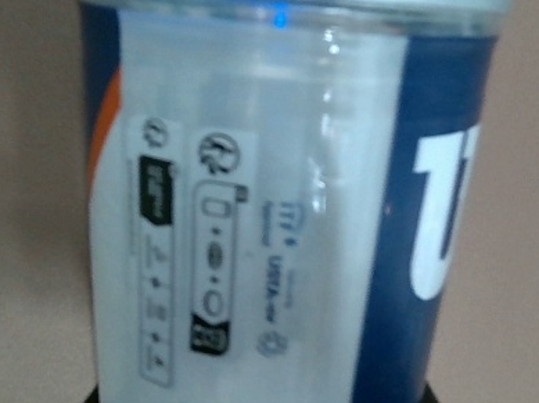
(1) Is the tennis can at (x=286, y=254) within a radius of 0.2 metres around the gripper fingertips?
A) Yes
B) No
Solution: A)
